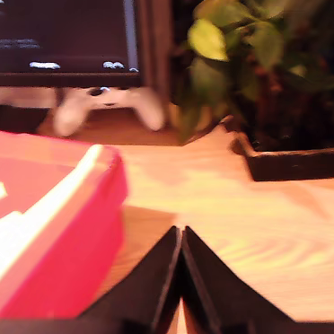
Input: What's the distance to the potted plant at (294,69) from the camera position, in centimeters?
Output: 42.2 centimeters
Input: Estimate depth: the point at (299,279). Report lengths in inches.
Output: 14.6 inches
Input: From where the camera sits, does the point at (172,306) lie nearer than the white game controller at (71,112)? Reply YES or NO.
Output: YES
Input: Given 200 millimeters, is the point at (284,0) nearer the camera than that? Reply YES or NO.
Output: NO
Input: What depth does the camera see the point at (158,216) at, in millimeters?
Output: 449 millimeters
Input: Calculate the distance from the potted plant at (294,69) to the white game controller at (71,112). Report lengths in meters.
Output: 0.323 meters
